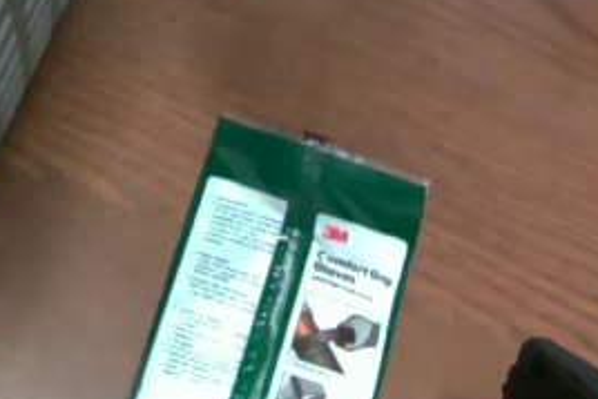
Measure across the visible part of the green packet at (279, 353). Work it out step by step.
Real size: about 13.3 cm
Edge pixels: (158, 314), (377, 385)
Size in the image = sqrt((377 - 158)^2 + (385 - 314)^2) = 230 px
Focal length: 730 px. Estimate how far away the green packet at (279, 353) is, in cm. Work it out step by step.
Distance = focal length * real size / size in the image = 730 * 13.3 / 230 = 42.2 cm
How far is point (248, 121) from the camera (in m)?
0.462
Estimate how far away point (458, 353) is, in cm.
43.6
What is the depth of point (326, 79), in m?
0.475
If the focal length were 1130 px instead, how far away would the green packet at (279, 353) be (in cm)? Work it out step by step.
Distance = focal length * real size / size in the image = 1130 * 13.3 / 230 = 65.3 cm
